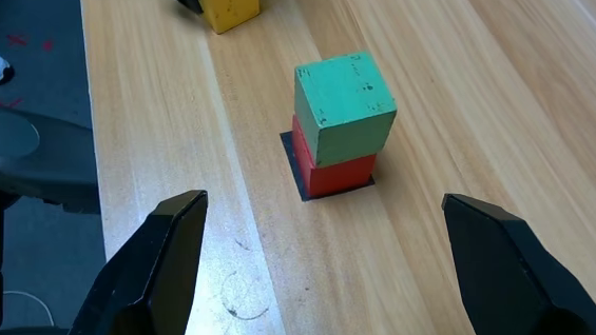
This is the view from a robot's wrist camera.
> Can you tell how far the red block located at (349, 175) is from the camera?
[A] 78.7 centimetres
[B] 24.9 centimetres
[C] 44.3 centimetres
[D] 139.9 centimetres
[B] 24.9 centimetres
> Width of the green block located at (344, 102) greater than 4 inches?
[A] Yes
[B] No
[B] No
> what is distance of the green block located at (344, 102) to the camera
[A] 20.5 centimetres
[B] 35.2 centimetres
[A] 20.5 centimetres
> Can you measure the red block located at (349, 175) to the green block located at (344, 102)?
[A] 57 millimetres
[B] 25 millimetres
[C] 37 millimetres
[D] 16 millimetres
[A] 57 millimetres
